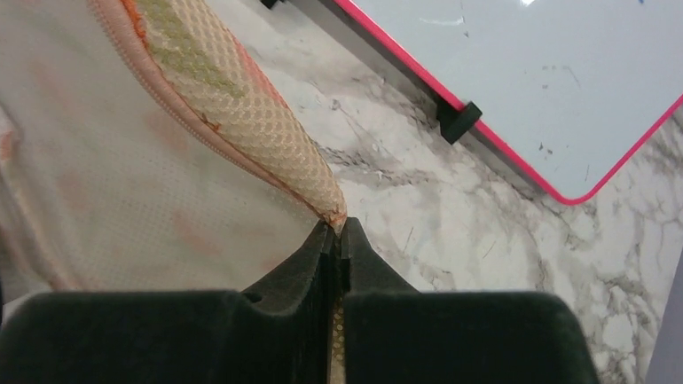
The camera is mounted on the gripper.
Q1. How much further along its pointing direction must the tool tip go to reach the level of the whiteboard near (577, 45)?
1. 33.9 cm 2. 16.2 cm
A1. 2.

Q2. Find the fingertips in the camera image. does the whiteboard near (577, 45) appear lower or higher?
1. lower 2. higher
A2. 2.

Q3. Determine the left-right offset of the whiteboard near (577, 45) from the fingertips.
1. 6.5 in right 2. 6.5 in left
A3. 1.

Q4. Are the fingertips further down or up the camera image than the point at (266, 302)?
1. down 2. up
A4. 2.

